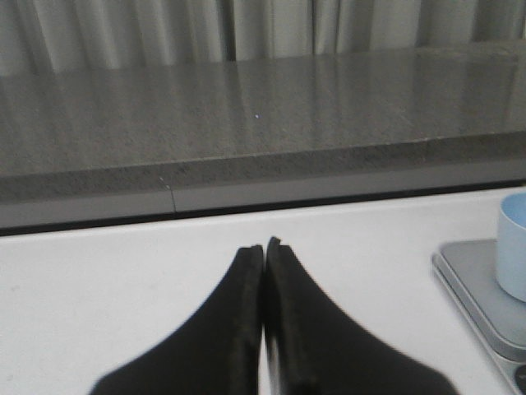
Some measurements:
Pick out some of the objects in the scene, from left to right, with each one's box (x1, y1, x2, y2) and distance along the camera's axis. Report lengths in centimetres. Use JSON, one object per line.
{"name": "gray curtain", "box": [0, 0, 526, 76], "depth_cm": 106.2}
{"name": "gray kitchen scale", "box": [432, 239, 526, 395], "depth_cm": 42.3}

